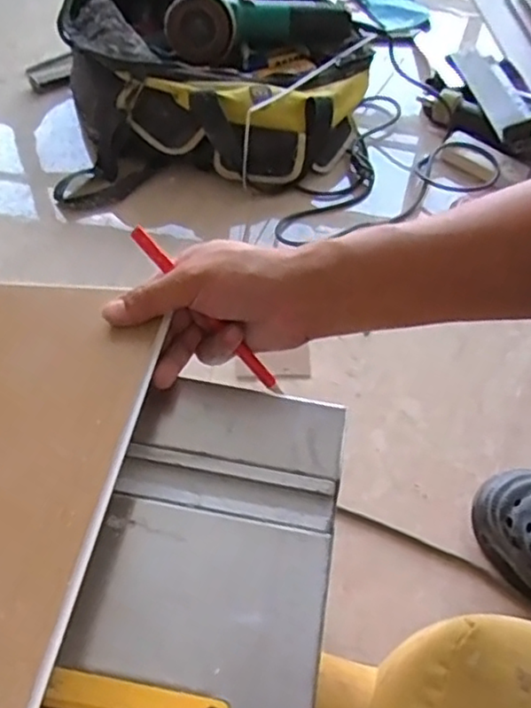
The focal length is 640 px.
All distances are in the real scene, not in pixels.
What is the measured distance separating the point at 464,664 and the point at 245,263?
0.911 feet

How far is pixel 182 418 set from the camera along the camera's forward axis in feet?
1.401

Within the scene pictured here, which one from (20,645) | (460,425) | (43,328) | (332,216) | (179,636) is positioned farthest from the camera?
(332,216)

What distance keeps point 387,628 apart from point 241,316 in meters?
0.376

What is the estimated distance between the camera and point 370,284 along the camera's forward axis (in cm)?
40.0

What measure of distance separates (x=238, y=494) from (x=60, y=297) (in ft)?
0.610

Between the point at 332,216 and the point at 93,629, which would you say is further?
the point at 332,216

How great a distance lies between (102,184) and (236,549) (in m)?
0.699

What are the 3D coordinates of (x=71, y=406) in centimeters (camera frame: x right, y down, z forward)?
(-11.8, 3.2, 39.0)

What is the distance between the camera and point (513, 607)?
63.2 cm

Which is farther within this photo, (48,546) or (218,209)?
(218,209)

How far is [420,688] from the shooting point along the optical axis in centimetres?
40.4

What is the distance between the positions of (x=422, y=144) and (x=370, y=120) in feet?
0.318

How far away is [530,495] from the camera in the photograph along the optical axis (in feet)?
2.082

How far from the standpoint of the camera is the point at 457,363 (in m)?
0.784

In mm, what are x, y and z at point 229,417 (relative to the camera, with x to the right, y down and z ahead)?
(-25, 43, 431)

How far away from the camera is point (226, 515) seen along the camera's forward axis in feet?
1.284

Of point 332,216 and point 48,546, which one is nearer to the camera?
point 48,546

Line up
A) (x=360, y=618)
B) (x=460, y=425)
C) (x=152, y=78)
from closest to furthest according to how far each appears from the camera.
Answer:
(x=360, y=618), (x=460, y=425), (x=152, y=78)

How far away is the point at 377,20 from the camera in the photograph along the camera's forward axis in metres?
1.229

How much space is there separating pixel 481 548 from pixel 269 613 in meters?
0.377

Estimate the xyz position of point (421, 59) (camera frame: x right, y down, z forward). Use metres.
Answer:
(0.281, -0.530, 1.144)

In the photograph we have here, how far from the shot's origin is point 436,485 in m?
0.698
